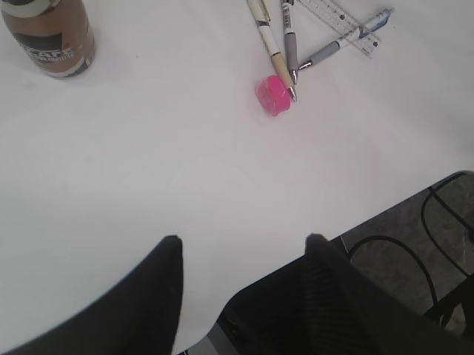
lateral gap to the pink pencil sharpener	3.1 cm right
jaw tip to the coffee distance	23.3 cm
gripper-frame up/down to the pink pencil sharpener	0.9 cm up
